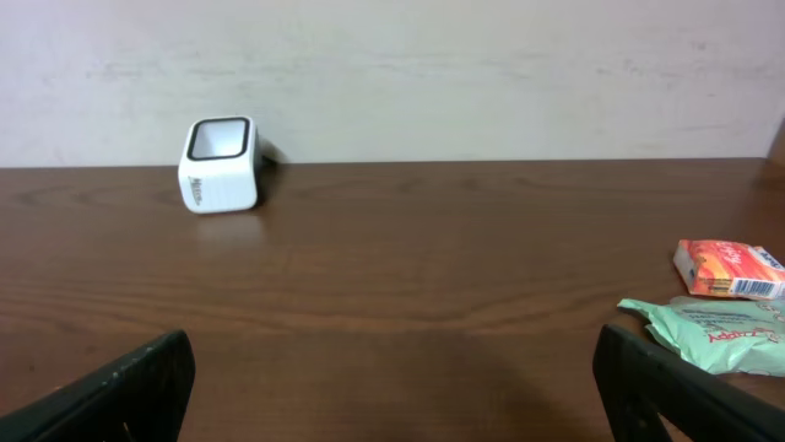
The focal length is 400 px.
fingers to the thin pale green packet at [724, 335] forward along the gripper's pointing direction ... 16.0 centimeters
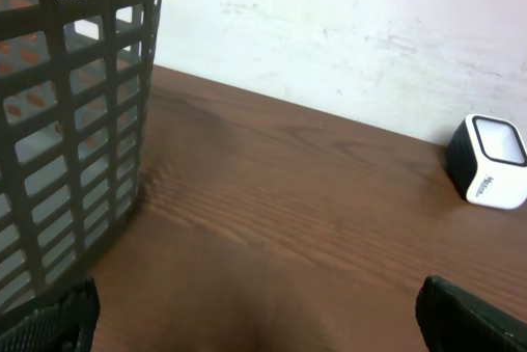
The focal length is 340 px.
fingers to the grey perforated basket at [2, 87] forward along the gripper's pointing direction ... 6.4 centimeters
